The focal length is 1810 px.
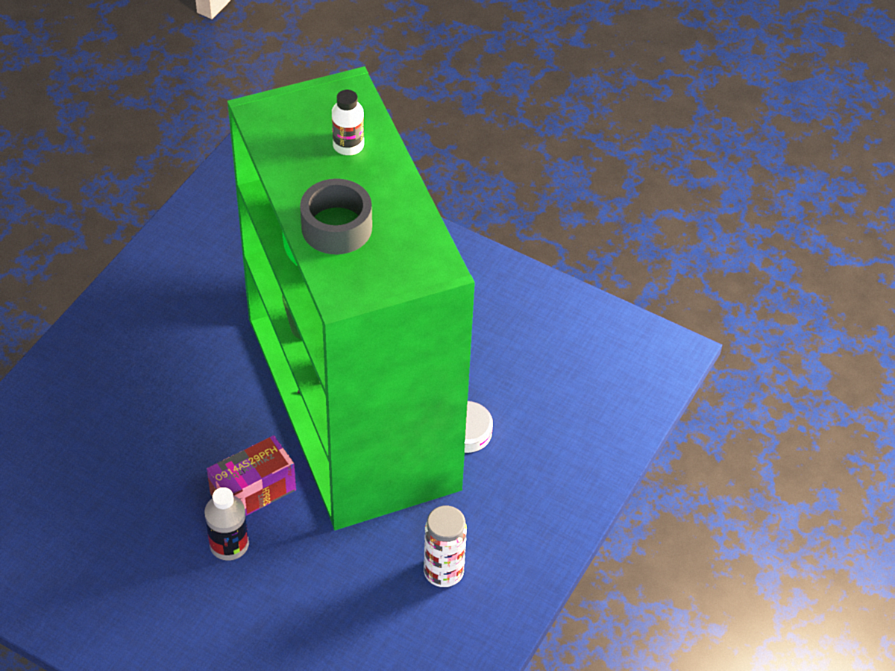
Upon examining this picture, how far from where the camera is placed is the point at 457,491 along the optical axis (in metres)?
2.92

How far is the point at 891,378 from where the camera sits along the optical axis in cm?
391.4

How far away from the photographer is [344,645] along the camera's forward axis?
2.75 m

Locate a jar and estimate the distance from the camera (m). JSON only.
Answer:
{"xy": [444, 546], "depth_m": 2.709}

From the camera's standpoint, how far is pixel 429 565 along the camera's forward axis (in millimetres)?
2775

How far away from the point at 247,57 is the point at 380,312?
2.14 metres

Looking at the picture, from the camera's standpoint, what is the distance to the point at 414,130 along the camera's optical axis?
4331 millimetres

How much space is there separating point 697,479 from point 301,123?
1.43m

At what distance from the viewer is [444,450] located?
2809 mm

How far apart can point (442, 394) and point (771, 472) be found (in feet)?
4.21

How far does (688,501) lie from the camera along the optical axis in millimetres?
3708

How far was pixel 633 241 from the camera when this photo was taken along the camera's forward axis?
413.6cm

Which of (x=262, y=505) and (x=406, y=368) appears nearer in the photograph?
(x=406, y=368)

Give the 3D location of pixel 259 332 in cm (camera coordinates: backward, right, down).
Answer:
(-309.1, -32.2, -0.4)

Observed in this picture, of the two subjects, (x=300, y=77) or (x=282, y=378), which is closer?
(x=282, y=378)

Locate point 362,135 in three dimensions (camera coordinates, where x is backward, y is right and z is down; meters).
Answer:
(-2.636, -0.123, -0.292)

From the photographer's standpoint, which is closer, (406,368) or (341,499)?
(406,368)

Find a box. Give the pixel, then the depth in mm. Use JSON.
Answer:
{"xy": [255, 474], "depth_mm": 2837}

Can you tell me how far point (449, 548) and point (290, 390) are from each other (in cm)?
46.3
